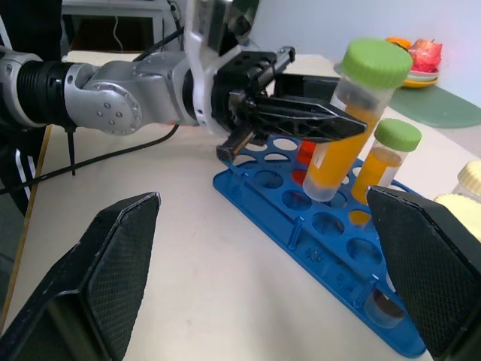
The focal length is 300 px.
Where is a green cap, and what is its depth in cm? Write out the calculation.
Location: (374, 63)
Endpoints: (346, 51), (406, 75)
Apparent size = sqrt((406 - 346)**2 + (75 - 51)**2) = 65 px
Actual size ~ 3.7 cm
Depth = focal length * actual size / apparent size = 300 * 3.7 / 65 = 17.1 cm
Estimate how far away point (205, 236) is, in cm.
27.0
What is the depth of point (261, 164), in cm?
29.2
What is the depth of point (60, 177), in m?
0.311
